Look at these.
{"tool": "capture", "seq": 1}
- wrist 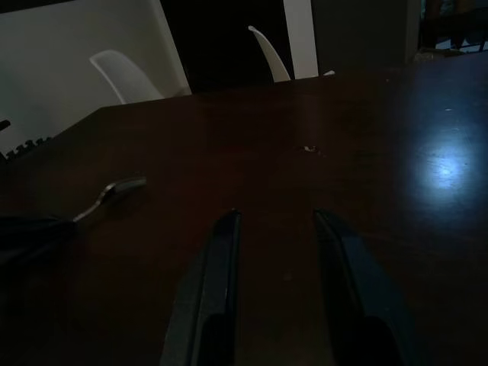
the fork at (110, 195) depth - 14 in
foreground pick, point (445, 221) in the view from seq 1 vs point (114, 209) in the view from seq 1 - point (445, 221) in the view from seq 1
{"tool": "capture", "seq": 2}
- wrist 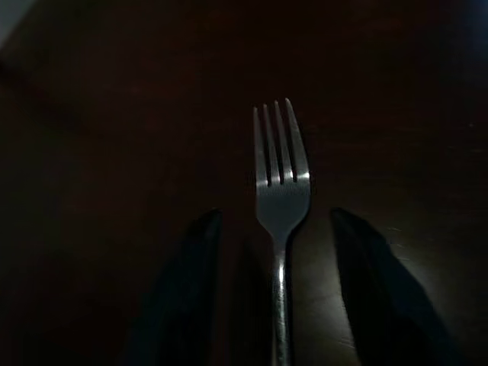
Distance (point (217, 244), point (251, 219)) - 2 in
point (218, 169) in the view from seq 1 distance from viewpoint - 14 in
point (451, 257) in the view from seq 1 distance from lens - 7 in
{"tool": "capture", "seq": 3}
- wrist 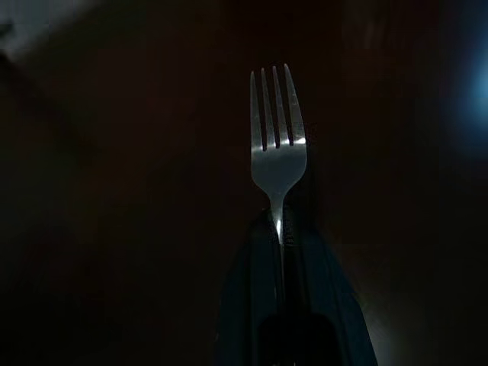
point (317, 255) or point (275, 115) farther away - point (275, 115)
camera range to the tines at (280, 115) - 5 in
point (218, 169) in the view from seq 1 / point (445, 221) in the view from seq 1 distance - 9 in
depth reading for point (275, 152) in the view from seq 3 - 5 in
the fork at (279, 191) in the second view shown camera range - 5 in
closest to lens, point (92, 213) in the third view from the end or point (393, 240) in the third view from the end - point (393, 240) in the third view from the end
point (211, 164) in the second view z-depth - 6 in
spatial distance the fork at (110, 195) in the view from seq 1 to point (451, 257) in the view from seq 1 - 13 in
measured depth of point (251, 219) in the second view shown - 5 in
